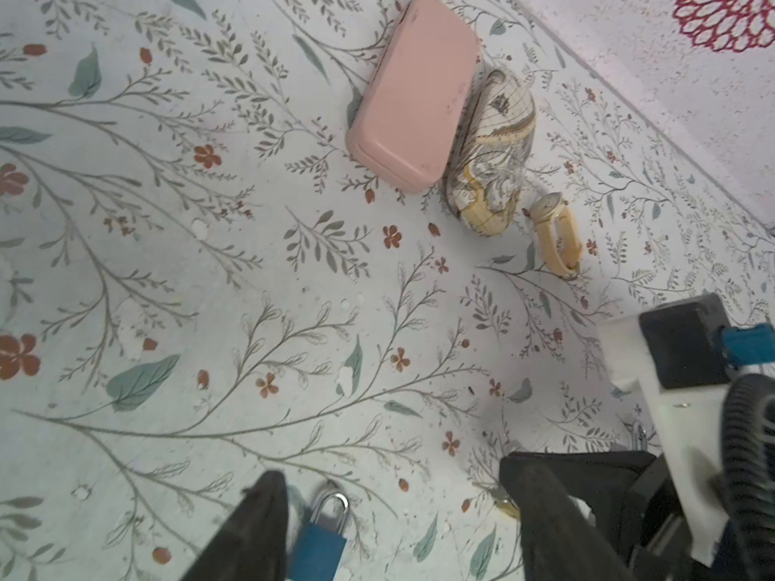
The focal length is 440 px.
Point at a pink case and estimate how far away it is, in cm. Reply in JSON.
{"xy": [400, 136], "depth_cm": 30.8}
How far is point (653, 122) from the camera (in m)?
0.654
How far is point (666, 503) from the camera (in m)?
0.198
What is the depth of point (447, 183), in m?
0.357
